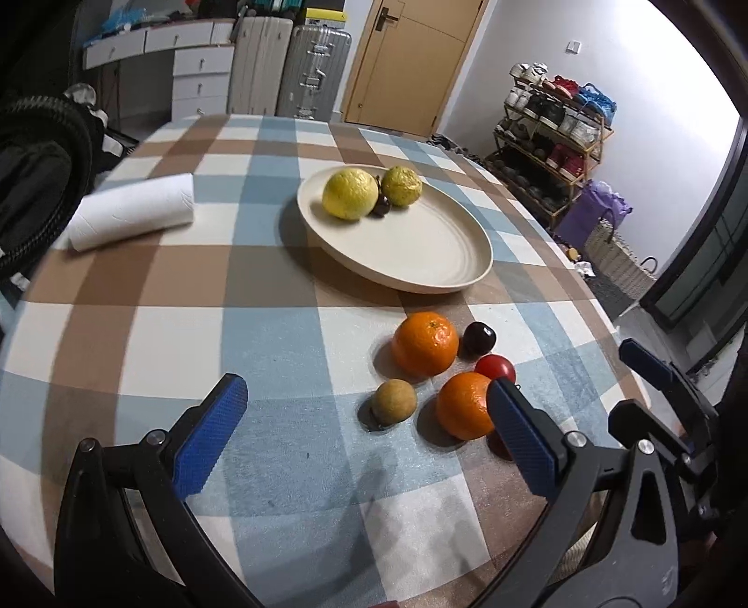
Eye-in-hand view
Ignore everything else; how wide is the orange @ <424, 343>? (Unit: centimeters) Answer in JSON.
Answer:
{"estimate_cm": 3.9}
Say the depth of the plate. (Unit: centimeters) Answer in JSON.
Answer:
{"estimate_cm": 28.6}
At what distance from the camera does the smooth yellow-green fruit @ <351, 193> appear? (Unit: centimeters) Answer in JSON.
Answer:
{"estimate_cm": 24.2}
